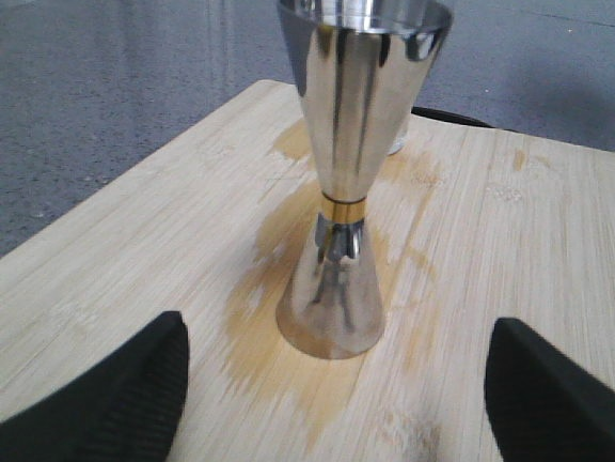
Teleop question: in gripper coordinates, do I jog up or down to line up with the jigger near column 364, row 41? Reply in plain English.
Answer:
To aim directly at the jigger near column 364, row 41, the end effector must shift, in its own frame, up.
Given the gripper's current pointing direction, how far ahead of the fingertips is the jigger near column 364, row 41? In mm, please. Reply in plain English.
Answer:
Along the gripper's pointing direction, the jigger near column 364, row 41 lies ahead of the fingertips by 27 mm.
